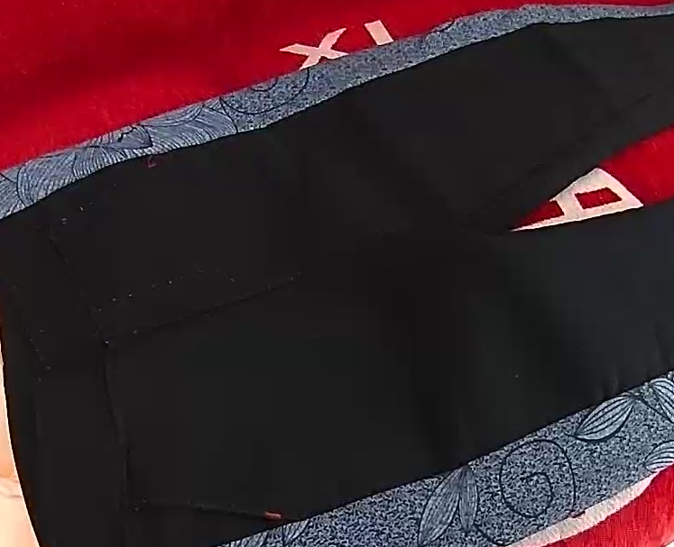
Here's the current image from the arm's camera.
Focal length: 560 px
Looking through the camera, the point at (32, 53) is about 36.5 cm away.
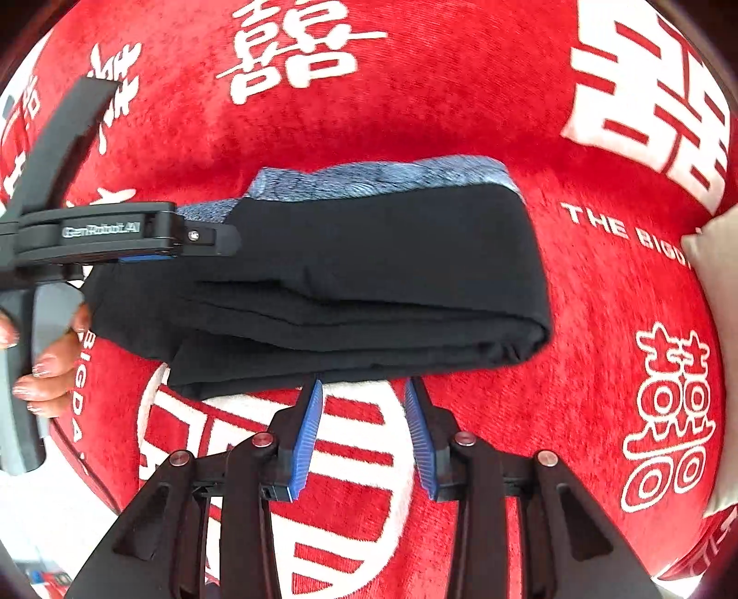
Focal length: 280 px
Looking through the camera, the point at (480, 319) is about 15.9 cm away.
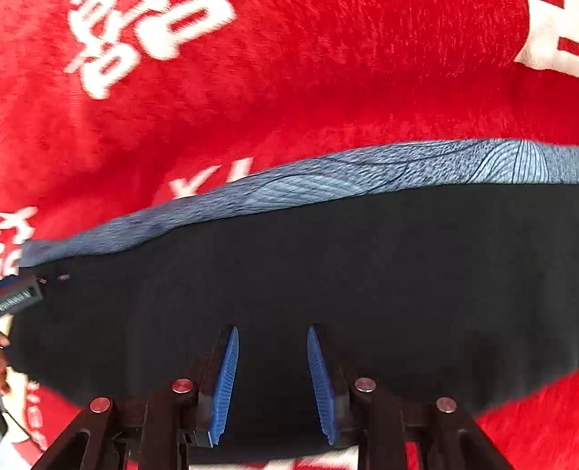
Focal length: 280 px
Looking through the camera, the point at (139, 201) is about 27.3 cm away.
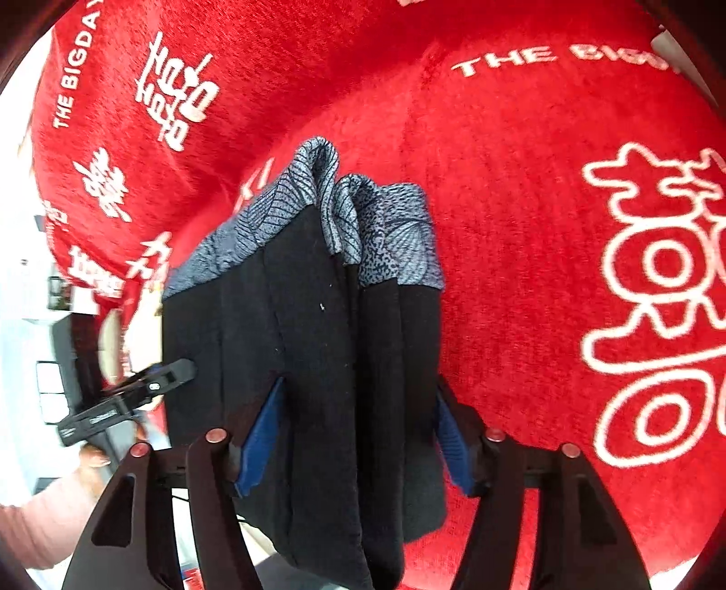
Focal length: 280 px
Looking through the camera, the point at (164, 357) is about 21.4 cm away.
